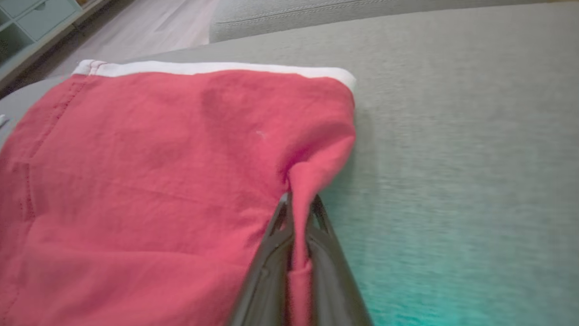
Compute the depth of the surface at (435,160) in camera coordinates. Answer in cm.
11.7 centimetres
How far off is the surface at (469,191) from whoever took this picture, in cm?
10.4 centimetres
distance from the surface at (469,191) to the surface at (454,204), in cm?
1.0 centimetres
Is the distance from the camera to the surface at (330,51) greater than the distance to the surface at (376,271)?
Yes
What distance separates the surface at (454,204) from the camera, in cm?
10.2 centimetres
